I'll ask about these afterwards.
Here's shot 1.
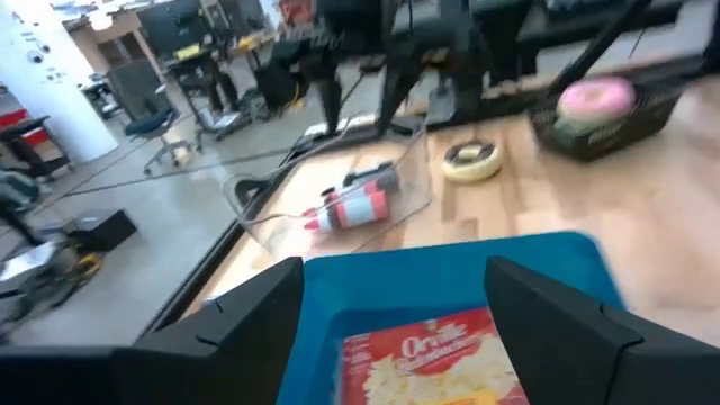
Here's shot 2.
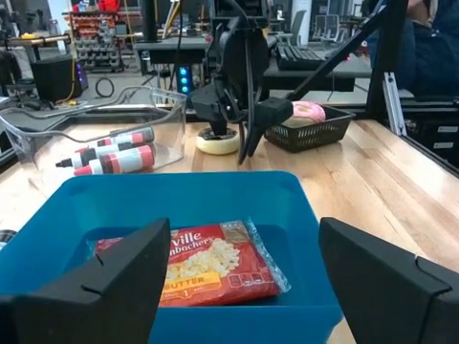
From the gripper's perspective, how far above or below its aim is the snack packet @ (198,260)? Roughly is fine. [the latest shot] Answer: Down by 12 centimetres.
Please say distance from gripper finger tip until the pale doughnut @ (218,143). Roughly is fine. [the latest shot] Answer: ~44 centimetres.
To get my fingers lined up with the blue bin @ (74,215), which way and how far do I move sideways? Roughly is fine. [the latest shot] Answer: Left by 17 centimetres.
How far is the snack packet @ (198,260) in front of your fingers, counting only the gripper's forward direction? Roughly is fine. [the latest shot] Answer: ~15 centimetres.
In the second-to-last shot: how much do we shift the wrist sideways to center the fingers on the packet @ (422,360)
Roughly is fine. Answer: Right by 4 centimetres.
